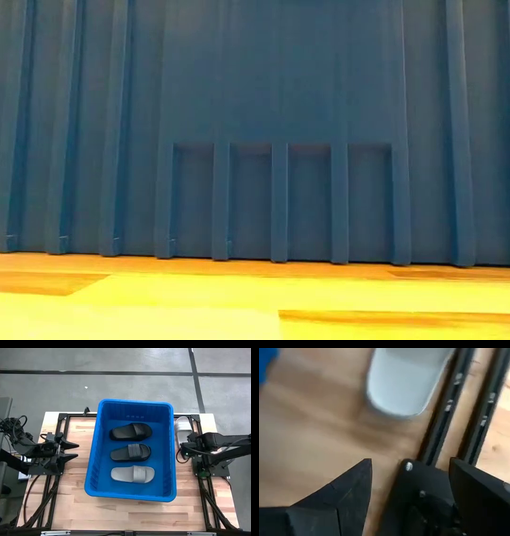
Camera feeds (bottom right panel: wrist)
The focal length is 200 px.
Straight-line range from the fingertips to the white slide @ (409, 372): 15 cm.
